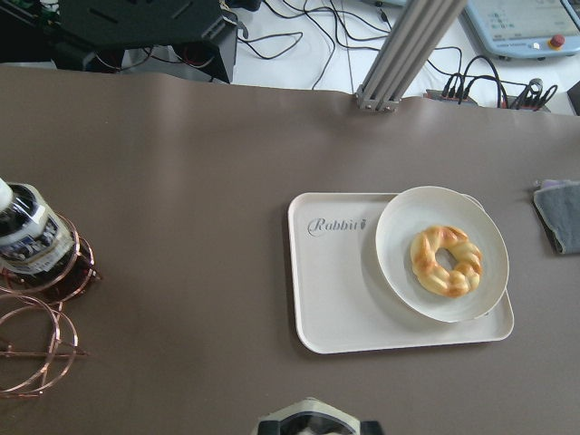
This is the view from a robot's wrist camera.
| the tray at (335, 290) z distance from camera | 0.558m. |
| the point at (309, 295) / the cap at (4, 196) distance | 0.352m. |
